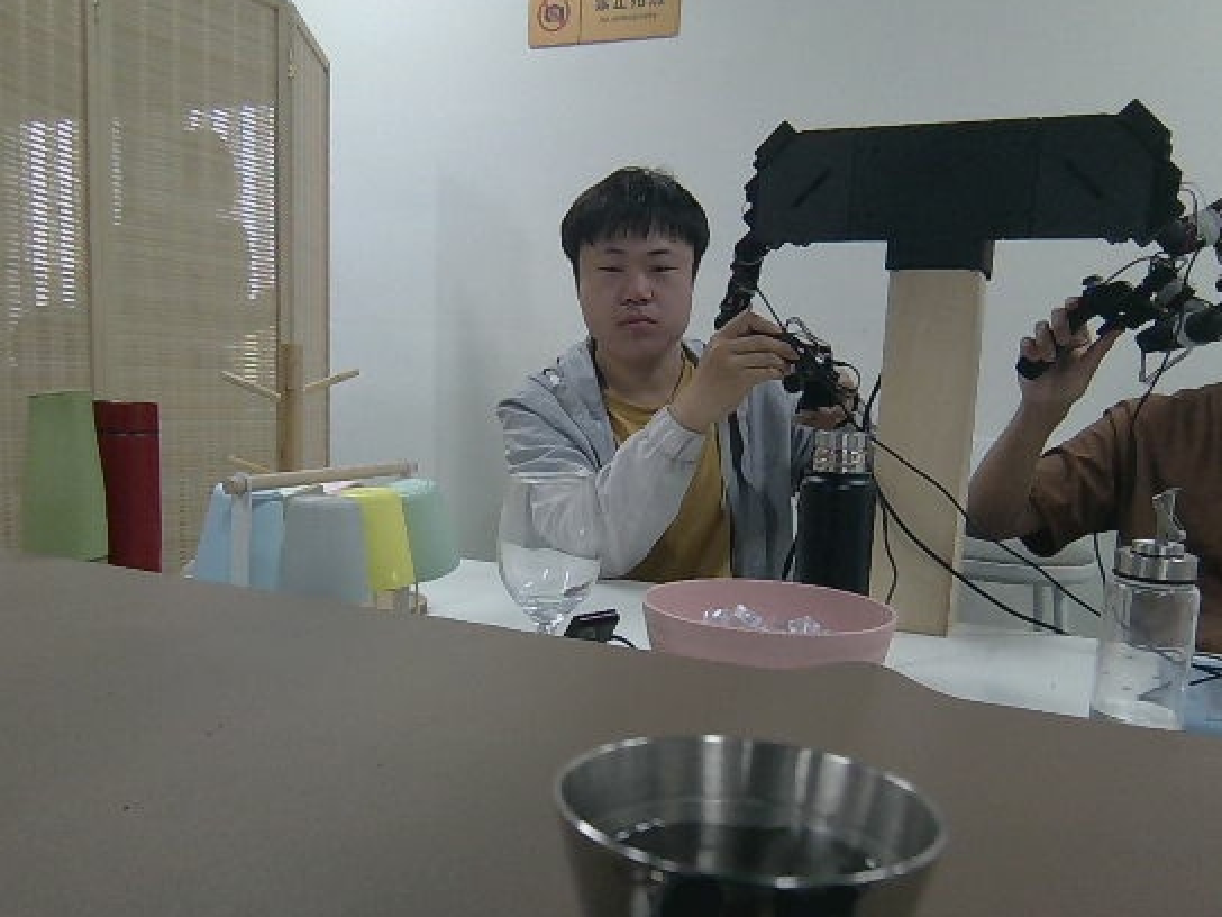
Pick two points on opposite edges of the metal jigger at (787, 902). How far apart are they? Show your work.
Actual span ~ 3.7 cm
Endpoints: (582, 902), (915, 902)
Span in pixels = 915 - 582 = 333 px
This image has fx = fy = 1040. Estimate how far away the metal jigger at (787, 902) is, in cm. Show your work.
Distance from the camera = focal length * actual span / span in pixels = 1040 * 3.7 / 333 = 11.6 cm
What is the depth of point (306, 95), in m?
2.09
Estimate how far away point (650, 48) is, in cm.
248.1
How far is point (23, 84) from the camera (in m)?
1.50
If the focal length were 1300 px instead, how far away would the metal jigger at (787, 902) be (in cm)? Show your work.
Distance from the camera = focal length * actual span / span in pixels = 1300 * 3.7 / 333 = 14.4 cm
